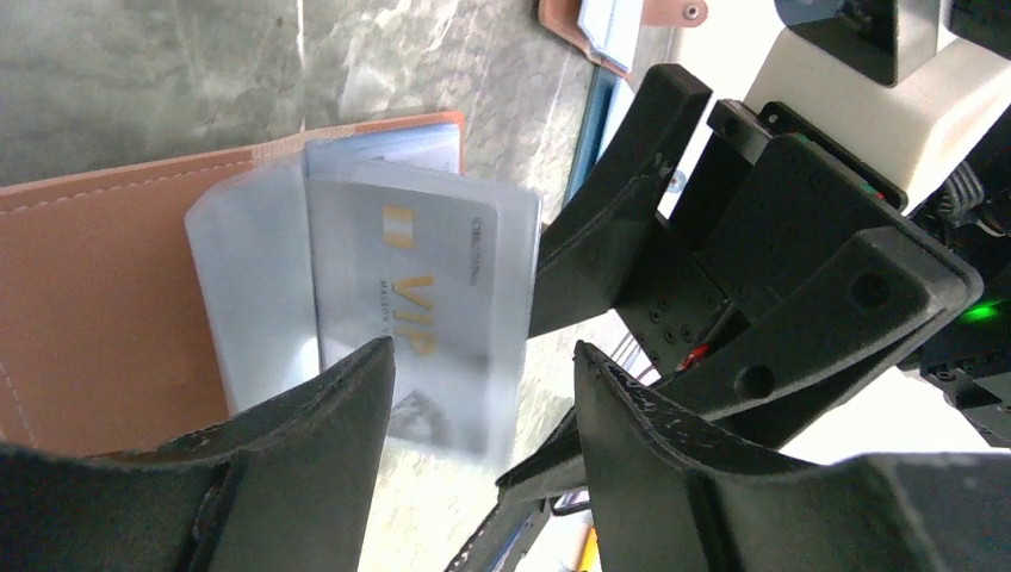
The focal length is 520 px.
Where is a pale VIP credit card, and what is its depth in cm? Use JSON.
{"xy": [402, 241], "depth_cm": 13.9}
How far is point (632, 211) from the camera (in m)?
0.172
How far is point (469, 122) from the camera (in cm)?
21.2
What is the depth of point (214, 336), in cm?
12.9
